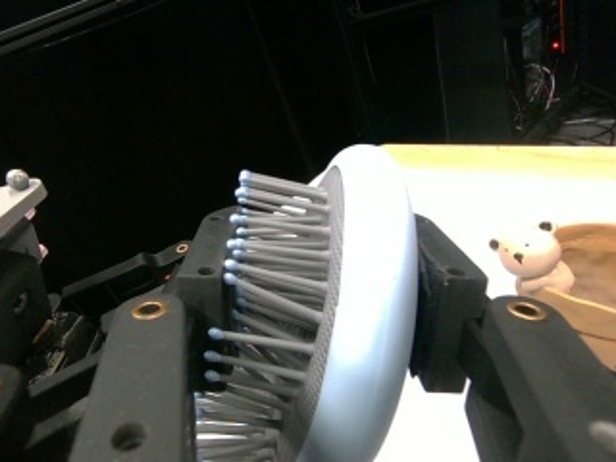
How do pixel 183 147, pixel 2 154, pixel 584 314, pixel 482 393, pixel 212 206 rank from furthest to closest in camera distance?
pixel 212 206 > pixel 183 147 > pixel 2 154 > pixel 584 314 > pixel 482 393

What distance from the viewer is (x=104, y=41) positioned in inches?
39.34

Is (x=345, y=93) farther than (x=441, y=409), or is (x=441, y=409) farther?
(x=345, y=93)

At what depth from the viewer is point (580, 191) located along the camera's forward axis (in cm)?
39.1

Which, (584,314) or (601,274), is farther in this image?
(601,274)

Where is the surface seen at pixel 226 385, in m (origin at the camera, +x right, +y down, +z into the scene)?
(-0.016, 0.031, 0.082)

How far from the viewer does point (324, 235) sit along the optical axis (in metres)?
0.09

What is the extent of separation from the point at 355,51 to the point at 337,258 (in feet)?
4.89

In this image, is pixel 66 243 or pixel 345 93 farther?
pixel 345 93

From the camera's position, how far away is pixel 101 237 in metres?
1.10

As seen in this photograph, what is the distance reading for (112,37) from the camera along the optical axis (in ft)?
3.31

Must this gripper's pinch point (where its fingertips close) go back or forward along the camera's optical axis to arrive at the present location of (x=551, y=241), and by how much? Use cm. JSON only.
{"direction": "forward", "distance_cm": 9.6}

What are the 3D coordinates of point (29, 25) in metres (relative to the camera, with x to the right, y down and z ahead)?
(-0.626, -0.462, 0.894)

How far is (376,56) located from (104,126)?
0.92 meters

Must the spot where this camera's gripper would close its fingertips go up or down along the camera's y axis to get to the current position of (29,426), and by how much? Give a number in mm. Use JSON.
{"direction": "down", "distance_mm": 22}

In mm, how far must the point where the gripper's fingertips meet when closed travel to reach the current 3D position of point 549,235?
151

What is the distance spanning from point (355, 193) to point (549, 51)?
2.04 metres

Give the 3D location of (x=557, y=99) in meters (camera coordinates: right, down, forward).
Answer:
(0.988, -0.526, 1.725)

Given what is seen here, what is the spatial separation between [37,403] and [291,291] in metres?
0.05

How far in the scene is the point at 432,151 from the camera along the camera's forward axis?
0.58 meters

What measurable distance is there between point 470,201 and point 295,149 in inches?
43.59

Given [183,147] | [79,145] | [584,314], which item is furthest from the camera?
[183,147]

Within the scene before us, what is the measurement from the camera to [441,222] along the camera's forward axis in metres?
0.42

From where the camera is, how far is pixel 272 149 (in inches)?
56.02

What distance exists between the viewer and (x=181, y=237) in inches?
49.76

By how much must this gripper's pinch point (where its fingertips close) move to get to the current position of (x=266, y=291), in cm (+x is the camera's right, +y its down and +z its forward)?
(-1.0, 0.6, -2.9)

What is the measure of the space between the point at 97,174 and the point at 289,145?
25.73 inches
